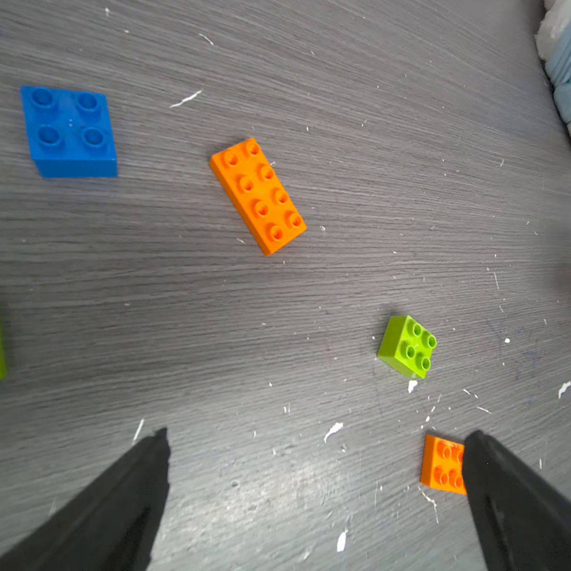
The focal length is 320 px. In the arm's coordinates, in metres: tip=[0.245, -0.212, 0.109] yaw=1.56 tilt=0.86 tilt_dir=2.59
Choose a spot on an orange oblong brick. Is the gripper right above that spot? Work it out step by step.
Orange oblong brick: at (258, 196)
Spot straight below the gripper: (222, 413)
Gap right in the picture ≈ 0.011 m
Gap up in the picture ≈ 0.117 m
Picture right, in the arm's axes = (cos(yaw), sin(yaw)) = (cos(1.56), sin(1.56)) = (0.011, 1.000)
Picture up, in the arm's axes = (-sin(yaw), cos(yaw)) = (-1.000, 0.011)
Move = gap right × picture right + gap up × picture up = 0.011 × (0.011, 1.000) + 0.117 × (-1.000, 0.011) = (-0.117, 0.012) m
Goal = tip + move = (0.245, -0.212) + (-0.117, 0.012) = (0.128, -0.200) m
Distance to move = √((-0.117)² + 0.012²) = 0.118 m
Lined up (within 0.02 m)? 0.118 ≥ 0.02, so no
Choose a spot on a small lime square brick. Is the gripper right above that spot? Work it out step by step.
Small lime square brick: at (408, 346)
Spot straight below the gripper: (222, 413)
Gap right in the picture ≈ 0.120 m
Gap up in the picture ≈ 0.034 m
Picture right, in the arm's axes = (cos(yaw), sin(yaw)) = (cos(1.56), sin(1.56)) = (0.011, 1.000)
Picture up, in the arm's axes = (-sin(yaw), cos(yaw)) = (-1.000, 0.011)
Move = gap right × picture right + gap up × picture up = 0.120 × (0.011, 1.000) + 0.034 × (-1.000, 0.011) = (-0.033, 0.120) m
Goal = tip + move = (0.245, -0.212) + (-0.033, 0.120) = (0.212, -0.092) m
Distance to move = √((-0.033)² + 0.120²) = 0.124 m
Lined up (within 0.02 m)? 0.124 ≥ 0.02, so no
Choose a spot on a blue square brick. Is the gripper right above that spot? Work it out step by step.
Blue square brick: at (69, 132)
Spot straight below the gripper: (222, 413)
Gap right in the picture ≈ -0.082 m
Gap up in the picture ≈ 0.118 m
Picture right, in the arm's axes = (cos(yaw), sin(yaw)) = (cos(1.56), sin(1.56)) = (0.011, 1.000)
Picture up, in the arm's axes = (-sin(yaw), cos(yaw)) = (-1.000, 0.011)
Move = gap right × picture right + gap up × picture up = -0.082 × (0.011, 1.000) + 0.118 × (-1.000, 0.011) = (-0.119, -0.081) m
Goal = tip + move = (0.245, -0.212) + (-0.119, -0.081) = (0.126, -0.293) m
Distance to move = √((-0.119)² + (-0.081)²) = 0.144 m
Lined up (within 0.02 m)? 0.144 ≥ 0.02, so no
